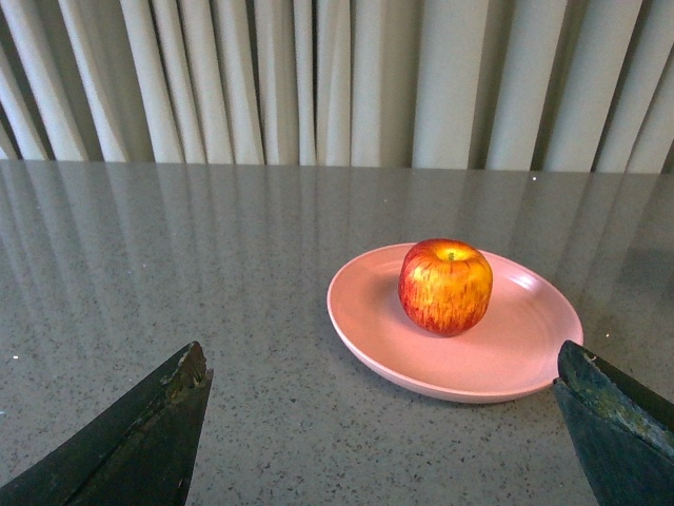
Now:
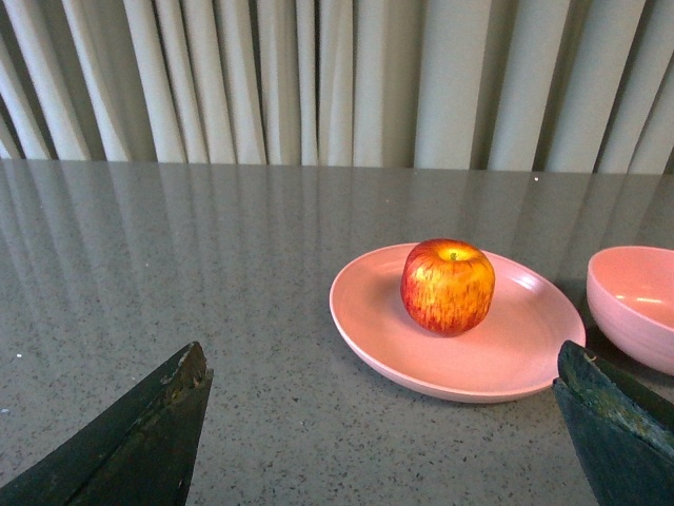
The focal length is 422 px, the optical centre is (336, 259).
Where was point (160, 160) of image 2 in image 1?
[158, 161]
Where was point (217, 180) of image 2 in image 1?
[215, 181]
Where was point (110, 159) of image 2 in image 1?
[107, 160]
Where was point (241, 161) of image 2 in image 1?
[239, 162]
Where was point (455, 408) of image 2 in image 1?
[453, 408]
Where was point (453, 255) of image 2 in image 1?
[451, 255]
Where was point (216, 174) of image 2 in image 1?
[214, 174]
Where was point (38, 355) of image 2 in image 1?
[34, 357]
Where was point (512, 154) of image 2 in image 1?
[510, 153]
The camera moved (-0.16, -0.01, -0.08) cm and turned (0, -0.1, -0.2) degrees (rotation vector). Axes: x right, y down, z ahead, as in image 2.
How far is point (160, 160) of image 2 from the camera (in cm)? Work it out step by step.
In image 1: (158, 161)
Lens distortion: small
Without the rotation = (158, 161) rotated by (0, 0.1, 0.2) degrees = (159, 160)
Parallax in x = 159 - 160 = -1 px, too small to triangulate
Estimated depth ≈ 73.9 cm
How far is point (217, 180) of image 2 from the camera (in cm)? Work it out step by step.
In image 1: (215, 181)
Lens distortion: small
Without the rotation = (215, 181) rotated by (0, 0.1, 0.2) degrees = (216, 181)
Parallax in x = 216 - 217 = -1 px, too small to triangulate
Estimated depth ≈ 66.2 cm
